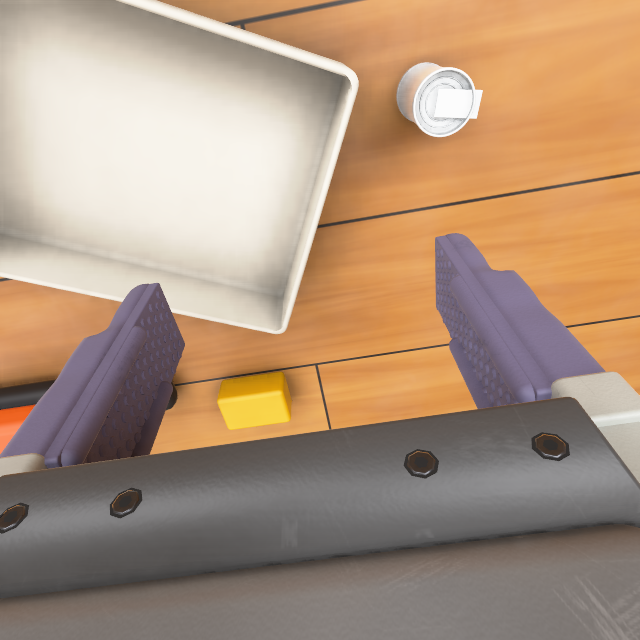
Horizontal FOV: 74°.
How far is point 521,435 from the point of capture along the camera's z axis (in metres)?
0.06

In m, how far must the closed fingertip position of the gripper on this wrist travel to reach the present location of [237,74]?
0.18

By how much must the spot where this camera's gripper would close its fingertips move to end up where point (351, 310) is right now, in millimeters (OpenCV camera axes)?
(33, 1, 206)

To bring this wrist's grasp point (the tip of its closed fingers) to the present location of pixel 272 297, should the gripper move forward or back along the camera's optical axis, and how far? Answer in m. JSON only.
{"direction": "forward", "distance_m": 0.183}

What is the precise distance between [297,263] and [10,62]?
0.20m

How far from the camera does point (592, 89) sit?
27.3cm

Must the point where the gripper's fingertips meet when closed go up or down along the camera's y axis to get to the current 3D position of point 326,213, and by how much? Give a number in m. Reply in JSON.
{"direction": "up", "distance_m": 0.068}

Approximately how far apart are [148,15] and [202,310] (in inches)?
6.86

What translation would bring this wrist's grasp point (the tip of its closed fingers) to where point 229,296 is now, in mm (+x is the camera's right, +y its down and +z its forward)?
(-61, -8, 167)

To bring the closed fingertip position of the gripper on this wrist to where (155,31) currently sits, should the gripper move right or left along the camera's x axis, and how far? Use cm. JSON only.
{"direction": "left", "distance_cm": 8.7}

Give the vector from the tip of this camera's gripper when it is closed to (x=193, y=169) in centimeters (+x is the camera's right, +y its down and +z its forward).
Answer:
(-7.8, -9.2, 13.3)

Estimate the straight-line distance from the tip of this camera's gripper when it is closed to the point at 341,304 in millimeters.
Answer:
204

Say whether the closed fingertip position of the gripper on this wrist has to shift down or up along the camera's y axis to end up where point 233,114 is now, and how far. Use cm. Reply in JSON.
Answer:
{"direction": "up", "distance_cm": 12.0}

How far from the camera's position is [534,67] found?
265 mm

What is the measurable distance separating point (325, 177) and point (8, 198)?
222mm

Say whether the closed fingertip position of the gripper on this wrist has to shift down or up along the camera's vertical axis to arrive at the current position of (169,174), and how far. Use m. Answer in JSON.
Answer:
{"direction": "up", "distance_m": 0.089}

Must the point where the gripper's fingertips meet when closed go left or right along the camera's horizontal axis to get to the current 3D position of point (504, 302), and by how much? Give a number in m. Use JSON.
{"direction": "right", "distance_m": 0.052}

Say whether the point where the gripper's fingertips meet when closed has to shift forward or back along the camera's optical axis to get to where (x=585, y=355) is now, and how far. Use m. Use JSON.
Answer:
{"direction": "back", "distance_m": 0.068}

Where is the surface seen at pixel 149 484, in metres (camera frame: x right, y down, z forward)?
(-0.026, 0.025, 0.065)

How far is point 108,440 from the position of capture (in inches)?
4.12
